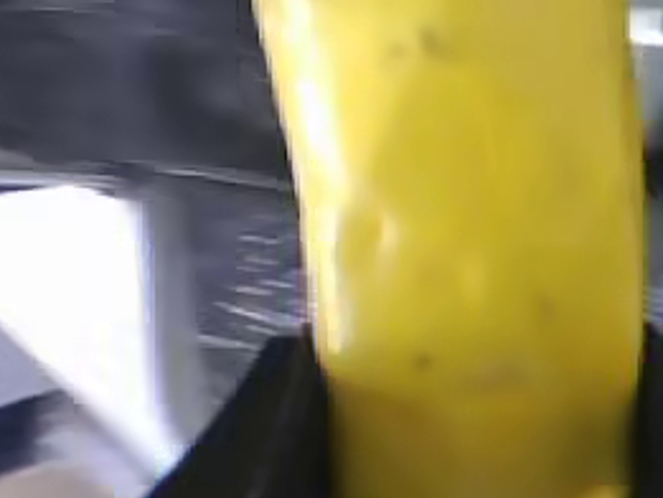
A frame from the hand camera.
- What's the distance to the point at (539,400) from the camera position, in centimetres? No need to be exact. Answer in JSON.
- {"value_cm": 10}
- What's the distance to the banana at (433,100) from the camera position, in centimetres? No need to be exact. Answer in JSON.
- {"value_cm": 9}
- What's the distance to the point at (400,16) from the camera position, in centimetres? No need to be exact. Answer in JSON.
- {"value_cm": 9}
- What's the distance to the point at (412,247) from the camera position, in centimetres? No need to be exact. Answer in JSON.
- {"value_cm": 9}
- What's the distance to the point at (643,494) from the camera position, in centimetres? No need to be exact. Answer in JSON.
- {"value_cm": 10}
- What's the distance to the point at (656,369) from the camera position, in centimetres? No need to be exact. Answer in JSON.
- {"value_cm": 10}
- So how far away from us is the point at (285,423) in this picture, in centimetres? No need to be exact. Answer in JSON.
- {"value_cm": 10}
